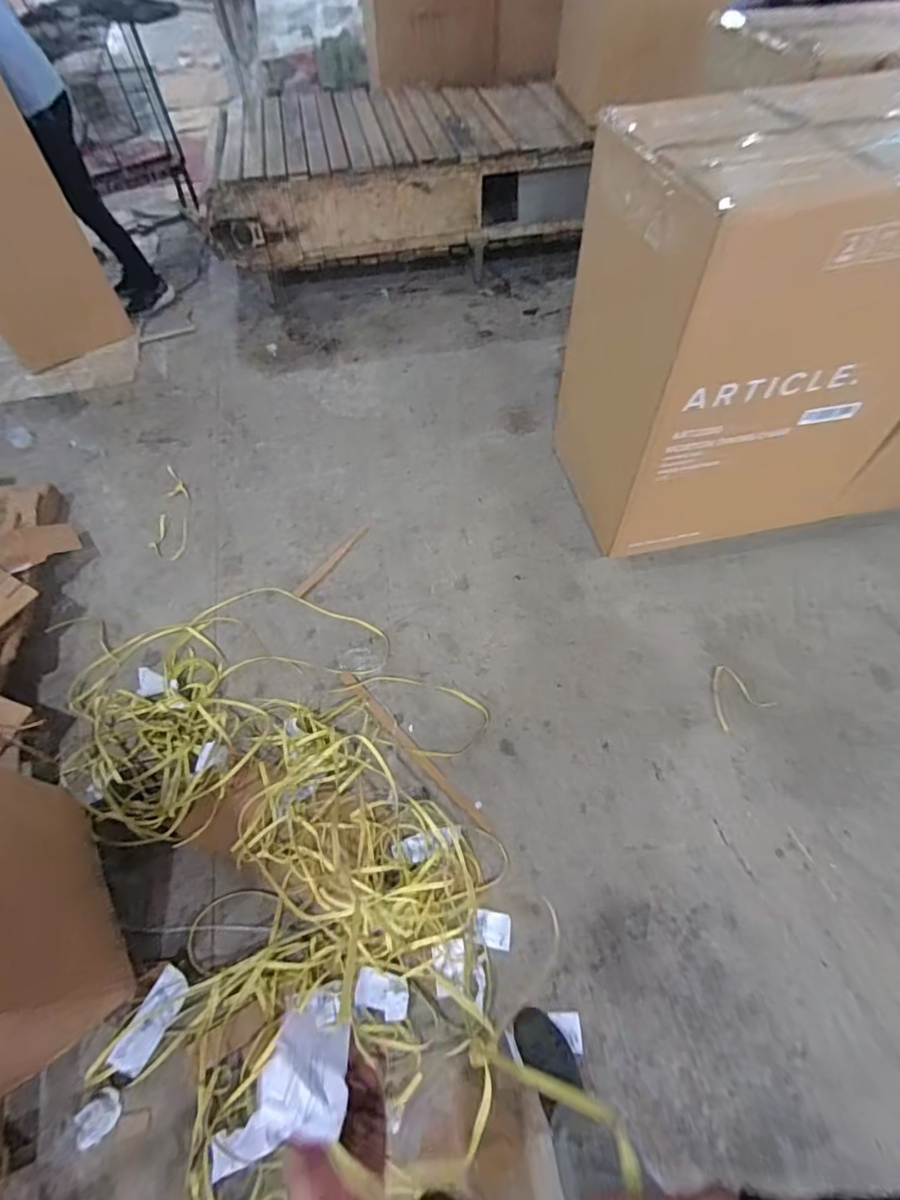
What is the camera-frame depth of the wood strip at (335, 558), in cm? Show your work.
Opposite edges: (297, 597), (368, 528)
Actual size across the view ~ 35.8 cm
Apparent size = sqrt((368 - 297)**2 + (597 - 528)**2) = 99 px
Focal length ~ 510 px
Distance from the camera = focal length * actual size / apparent size = 510 * 35.8 / 99 = 184.4 cm
